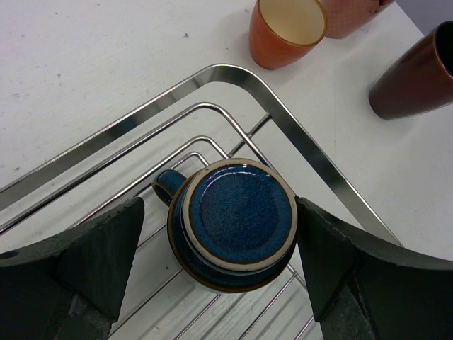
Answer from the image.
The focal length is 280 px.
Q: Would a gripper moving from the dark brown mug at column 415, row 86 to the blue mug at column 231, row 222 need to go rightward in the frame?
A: no
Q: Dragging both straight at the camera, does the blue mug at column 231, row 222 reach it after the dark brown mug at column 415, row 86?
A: no
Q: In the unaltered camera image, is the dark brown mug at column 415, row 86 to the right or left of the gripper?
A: right
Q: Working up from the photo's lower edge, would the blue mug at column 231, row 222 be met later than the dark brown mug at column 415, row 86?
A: no
